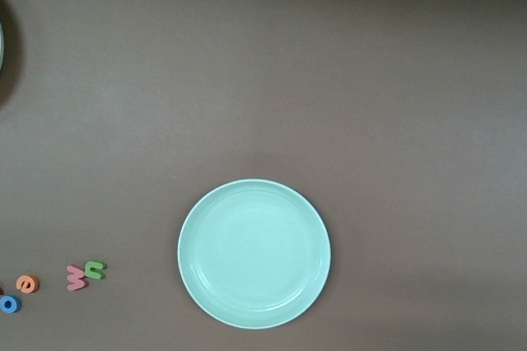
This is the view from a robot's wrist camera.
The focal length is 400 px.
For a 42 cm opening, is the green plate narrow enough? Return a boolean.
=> True
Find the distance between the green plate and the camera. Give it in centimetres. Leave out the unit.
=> 53.9
